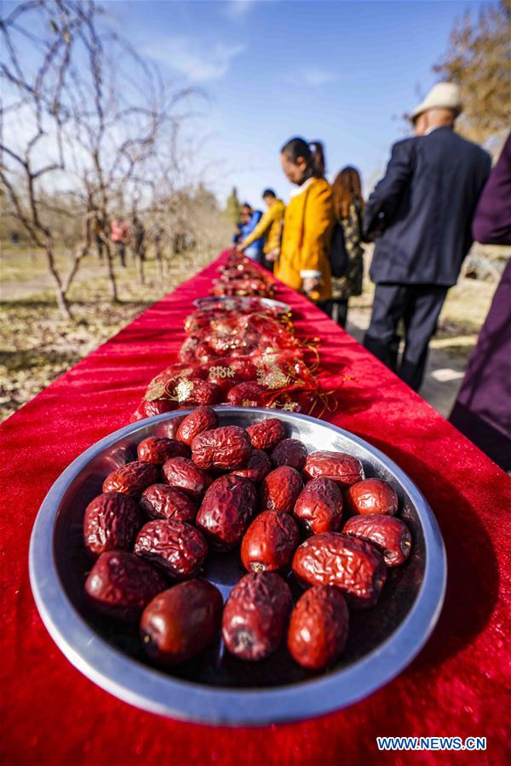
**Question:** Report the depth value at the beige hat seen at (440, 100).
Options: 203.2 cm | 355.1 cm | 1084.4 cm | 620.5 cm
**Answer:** 203.2 cm

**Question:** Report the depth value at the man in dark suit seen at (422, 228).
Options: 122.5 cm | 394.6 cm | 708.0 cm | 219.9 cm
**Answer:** 219.9 cm

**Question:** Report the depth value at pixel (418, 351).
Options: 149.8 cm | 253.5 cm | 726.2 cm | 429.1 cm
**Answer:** 253.5 cm

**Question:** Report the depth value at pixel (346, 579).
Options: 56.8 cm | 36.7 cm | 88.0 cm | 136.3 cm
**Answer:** 56.8 cm

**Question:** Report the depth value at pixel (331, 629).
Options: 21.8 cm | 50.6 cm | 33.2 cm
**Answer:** 50.6 cm

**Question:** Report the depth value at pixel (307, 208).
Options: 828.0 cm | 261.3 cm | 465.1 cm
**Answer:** 261.3 cm

